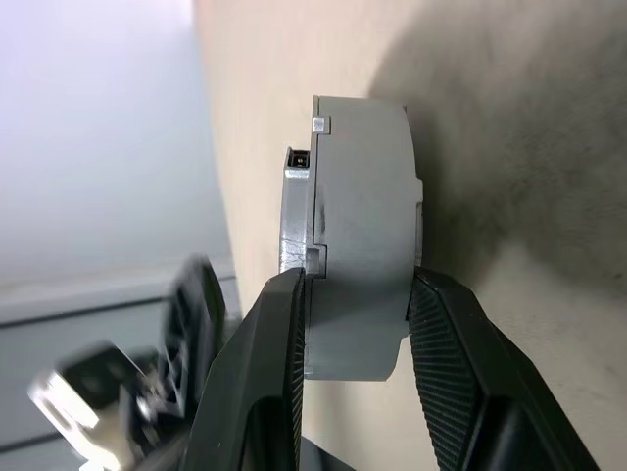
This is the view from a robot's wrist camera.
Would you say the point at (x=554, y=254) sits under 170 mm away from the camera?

yes

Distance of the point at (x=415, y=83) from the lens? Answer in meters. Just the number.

0.128

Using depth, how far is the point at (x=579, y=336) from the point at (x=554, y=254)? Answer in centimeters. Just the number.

1.9

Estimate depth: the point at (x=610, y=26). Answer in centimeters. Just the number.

7.2

